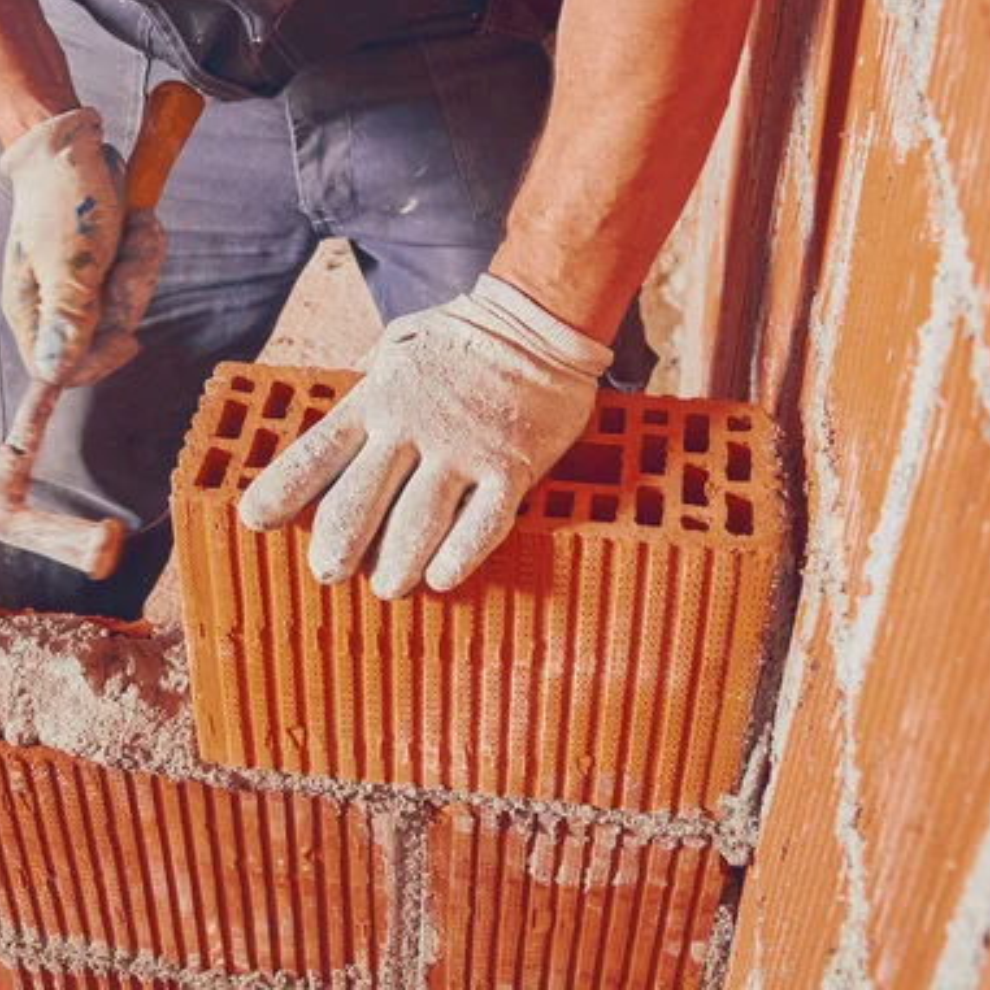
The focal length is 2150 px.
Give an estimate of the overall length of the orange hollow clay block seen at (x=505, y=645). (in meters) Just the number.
0.250

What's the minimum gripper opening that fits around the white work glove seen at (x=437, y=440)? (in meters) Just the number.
0.094

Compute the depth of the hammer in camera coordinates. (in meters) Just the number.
1.165

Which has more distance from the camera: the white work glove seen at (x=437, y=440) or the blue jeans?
blue jeans

